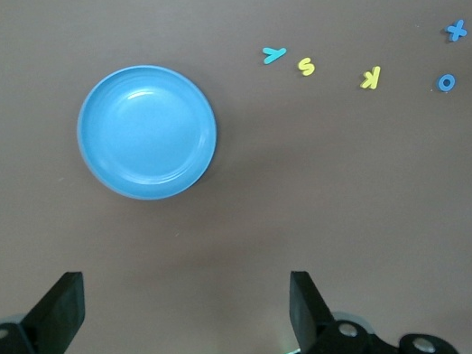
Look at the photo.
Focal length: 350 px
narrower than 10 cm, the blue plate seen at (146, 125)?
no
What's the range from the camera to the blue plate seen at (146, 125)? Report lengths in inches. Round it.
20
